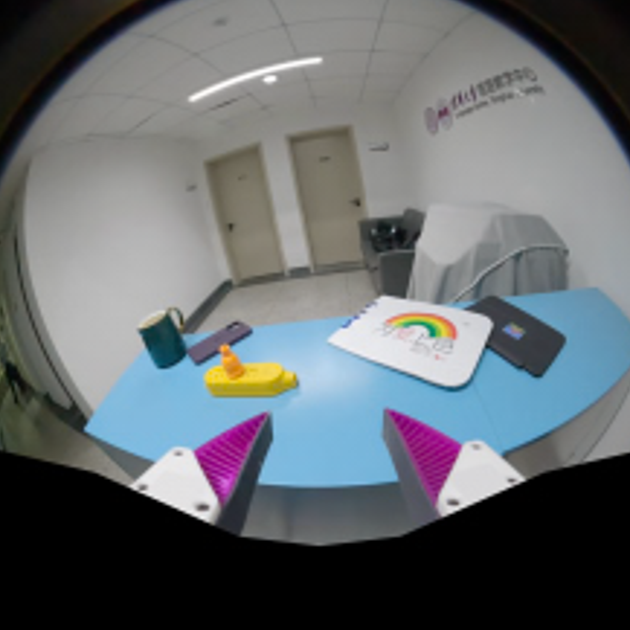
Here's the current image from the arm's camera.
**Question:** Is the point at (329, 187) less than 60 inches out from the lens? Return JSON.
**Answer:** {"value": false}

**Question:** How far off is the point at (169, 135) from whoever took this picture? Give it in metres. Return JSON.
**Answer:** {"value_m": 2.216}

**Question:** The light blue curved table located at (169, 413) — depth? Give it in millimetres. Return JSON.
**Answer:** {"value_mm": 389}

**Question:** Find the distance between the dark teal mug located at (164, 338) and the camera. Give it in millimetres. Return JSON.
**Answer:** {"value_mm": 505}

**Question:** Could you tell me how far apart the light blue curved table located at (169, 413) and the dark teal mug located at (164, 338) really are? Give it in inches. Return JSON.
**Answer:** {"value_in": 7.5}

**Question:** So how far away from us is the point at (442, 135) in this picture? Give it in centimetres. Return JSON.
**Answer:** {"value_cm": 155.6}

